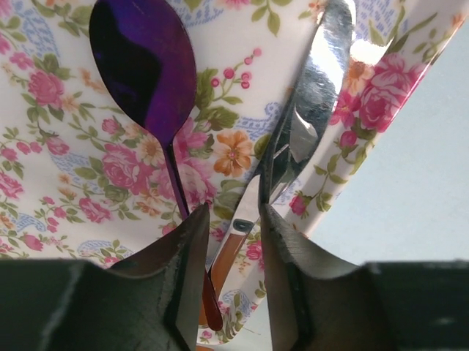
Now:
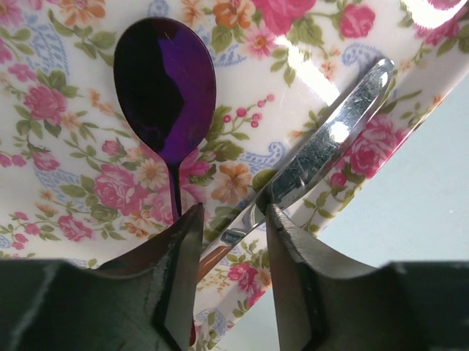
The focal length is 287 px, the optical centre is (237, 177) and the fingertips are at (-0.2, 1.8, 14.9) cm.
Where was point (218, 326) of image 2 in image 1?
[243, 307]
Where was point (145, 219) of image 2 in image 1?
[154, 198]
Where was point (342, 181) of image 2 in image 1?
[352, 140]
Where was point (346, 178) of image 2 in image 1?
[356, 135]
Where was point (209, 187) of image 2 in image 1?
[210, 159]
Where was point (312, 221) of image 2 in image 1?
[324, 189]
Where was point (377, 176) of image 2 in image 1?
[392, 126]
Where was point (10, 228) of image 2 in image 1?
[42, 212]
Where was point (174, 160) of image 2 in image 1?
[166, 138]
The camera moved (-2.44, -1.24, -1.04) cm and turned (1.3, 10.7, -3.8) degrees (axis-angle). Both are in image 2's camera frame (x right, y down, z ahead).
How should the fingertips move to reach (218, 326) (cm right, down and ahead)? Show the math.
Same point in image 1: (243, 307)
Lens distortion: small
Without the rotation = (243, 307) rotated by (-1.3, -10.7, 3.8) degrees = (180, 315)
Shift in x = 180 - 218 = -38 px
Pixels from centre = 180 - 237 = -57 px
Depth = (focal length × move right - pixels from centre × move ahead) / shift = (287 × (-2.44) - (-57) × (-1.04)) / (-38) = (-700.28 - 59.28) / (-38) = -759.56 / (-38) = 20.0 cm
Right of the camera = (x - centre x) × depth / focal length = (218 - 237) × 20.0 / 287 = -1.3 cm
Down from the camera = (y - centre y) × depth / focal length = (326 - 177) × 20.0 / 287 = 10.4 cm
Offset = (right, down, depth) - fingertips = (-1.3, 10.4, 20.0) - (-0.2, 1.8, 14.9) = (-1.1, 8.6, 5.1) cm
Is that point where the fingertips would close? no
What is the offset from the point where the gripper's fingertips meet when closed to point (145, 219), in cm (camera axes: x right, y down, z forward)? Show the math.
Same point in image 1: (154, 198)
Lens distortion: small
Without the rotation = (154, 198) rotated by (-1.3, -10.7, 3.8) degrees = (90, 199)
Shift in x = 90 - 145 = -55 px
Pixels from centre = 90 - 237 = -147 px
Depth = (focal length × move right - pixels from centre × move ahead) / shift = (287 × (-2.44) - (-147) × (-1.04)) / (-55) = (-700.28 - 152.88) / (-55) = -853.16 / (-55) = 15.5 cm
Right of the camera = (x - centre x) × depth / focal length = (145 - 237) × 15.5 / 287 = -5.0 cm
Down from the camera = (y - centre y) × depth / focal length = (219 - 177) × 15.5 / 287 = 2.3 cm
Offset = (right, down, depth) - fingertips = (-5.0, 2.3, 15.5) - (-0.2, 1.8, 14.9) = (-4.8, 0.5, 0.6) cm
Is that point where the fingertips would close? maybe
